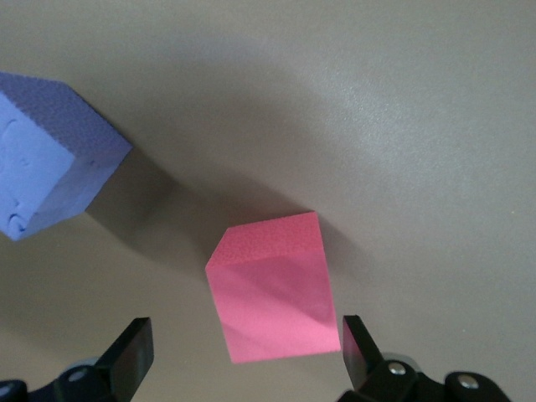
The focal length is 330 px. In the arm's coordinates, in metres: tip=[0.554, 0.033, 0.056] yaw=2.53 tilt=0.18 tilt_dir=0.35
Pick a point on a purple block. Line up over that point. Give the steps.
Purple block: pixel (60, 151)
Going straight down, the gripper lands at: (248, 320)
Error right in the picture ≈ -0.088 m
Error up in the picture ≈ 0.085 m
Picture right, in the arm's axes = (cos(yaw), sin(yaw)) = (cos(2.53), sin(2.53)) = (-0.819, 0.574)
Picture up, in the arm's axes = (-sin(yaw), cos(yaw)) = (-0.574, -0.819)
Move = error right × picture right + error up × picture up = -0.088 × (-0.819, 0.574) + 0.085 × (-0.574, -0.819) = (0.023, -0.120) m
Goal = tip + move = (0.554, 0.033) + (0.023, -0.120) = (0.577, -0.087) m
Distance to move = √(0.023² + (-0.120)²) = 0.122 m
Lined up before moving (within 0.02 m)? 0.122 ≥ 0.02, so no
